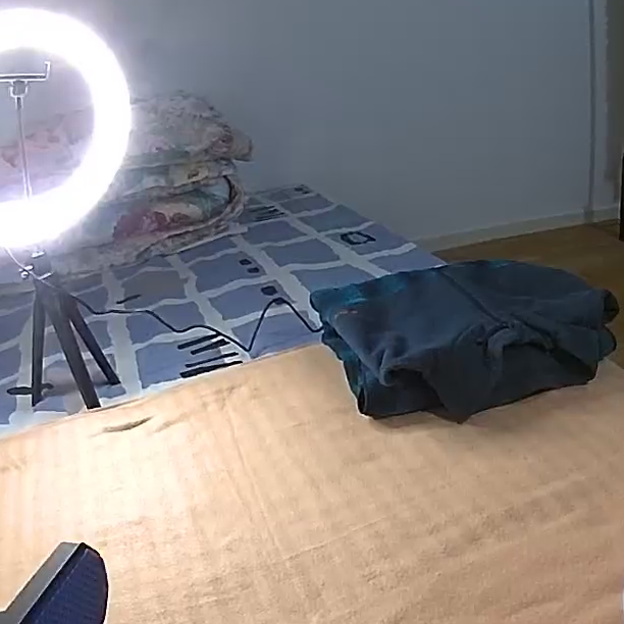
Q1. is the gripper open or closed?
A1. can't tell, only one part shows

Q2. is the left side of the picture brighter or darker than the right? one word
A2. brighter

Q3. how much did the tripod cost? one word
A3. unknown

Q4. What's the z-distance of the thing at (x=466, y=336) from the camera in cm?
A4. 63 centimetres.

Q5. If you measured the thing at (x=466, y=336) with a tape, what would you get along its longest side in cm?
A5. 32 centimetres.

